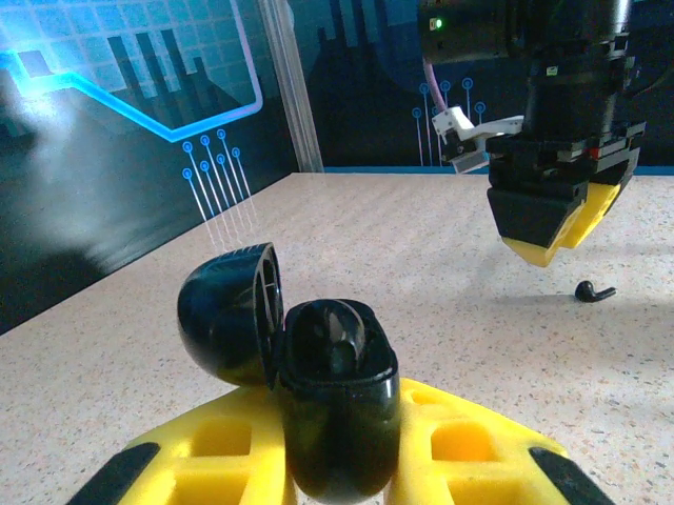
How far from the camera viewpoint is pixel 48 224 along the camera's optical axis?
1.706 feet

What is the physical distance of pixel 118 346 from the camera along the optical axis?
1.361 feet

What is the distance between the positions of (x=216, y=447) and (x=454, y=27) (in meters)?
0.294

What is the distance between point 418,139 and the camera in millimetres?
738

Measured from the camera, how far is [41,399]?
14.34 inches

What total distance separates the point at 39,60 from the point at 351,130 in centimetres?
50.3

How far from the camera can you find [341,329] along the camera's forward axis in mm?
66

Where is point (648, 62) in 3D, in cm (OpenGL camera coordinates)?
(39.1, 23.8, -51.0)

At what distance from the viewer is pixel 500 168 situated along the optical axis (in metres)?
0.296

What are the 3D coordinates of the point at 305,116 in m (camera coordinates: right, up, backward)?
(-0.063, 0.277, -0.835)

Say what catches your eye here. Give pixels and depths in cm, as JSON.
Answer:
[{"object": "black charging case", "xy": [337, 405], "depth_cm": 5.9}, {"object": "earbud", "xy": [593, 291], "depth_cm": 32.8}]

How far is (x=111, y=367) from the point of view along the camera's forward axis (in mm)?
385

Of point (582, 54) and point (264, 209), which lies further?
point (264, 209)

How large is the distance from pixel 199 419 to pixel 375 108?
29.82 inches

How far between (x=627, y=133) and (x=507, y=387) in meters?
0.191

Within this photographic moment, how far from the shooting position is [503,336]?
318 millimetres

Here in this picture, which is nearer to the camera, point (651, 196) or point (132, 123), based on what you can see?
point (651, 196)

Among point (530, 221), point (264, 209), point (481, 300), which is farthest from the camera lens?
point (264, 209)
